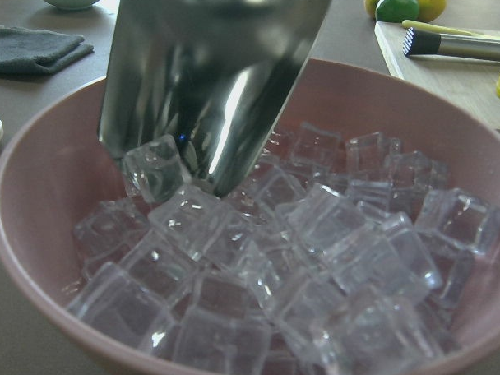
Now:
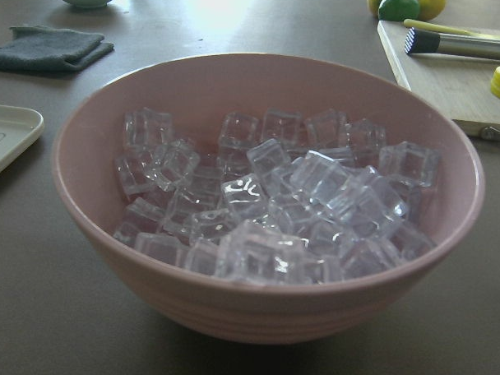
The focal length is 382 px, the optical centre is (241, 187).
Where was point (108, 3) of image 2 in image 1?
[94, 5]
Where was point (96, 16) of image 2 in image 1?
[79, 18]
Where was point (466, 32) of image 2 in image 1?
[468, 33]
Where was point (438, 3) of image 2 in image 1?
[438, 4]
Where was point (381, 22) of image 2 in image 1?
[378, 23]
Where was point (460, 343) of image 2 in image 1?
out of view
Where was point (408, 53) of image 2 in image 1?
[406, 55]
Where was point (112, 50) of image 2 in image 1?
[91, 52]
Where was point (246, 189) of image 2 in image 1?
moved
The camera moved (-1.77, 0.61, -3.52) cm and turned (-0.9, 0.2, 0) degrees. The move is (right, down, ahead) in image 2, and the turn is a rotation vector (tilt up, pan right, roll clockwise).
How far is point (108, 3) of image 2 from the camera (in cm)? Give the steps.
In image 1: (94, 5)
Lens distortion: small
Corrected for the turn = (94, 5) rotated by (0.9, -0.2, 0) degrees = (91, -3)
Parallax in x = 91 - 108 = -17 px
Pixels from centre = 91 - 241 = -150 px
Depth = (focal length · move right - pixels from centre · move ahead) / parallax = (382 · (-1.77) - (-150) · (-3.52)) / (-17) = (-676.14 - 528) / (-17) = -1204.14 / (-17) = 70.8 cm
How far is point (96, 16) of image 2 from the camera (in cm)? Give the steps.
In image 1: (79, 18)
Lens distortion: small
Corrected for the turn = (79, 18) rotated by (0.9, -0.2, 0) degrees = (76, 11)
Parallax in x = 76 - 96 = -20 px
Pixels from centre = 76 - 241 = -165 px
Depth = (focal length · move right - pixels from centre · move ahead) / parallax = (382 · (-1.77) - (-165) · (-3.52)) / (-20) = (-676.14 - 580.8) / (-20) = -1256.94 / (-20) = 62.8 cm
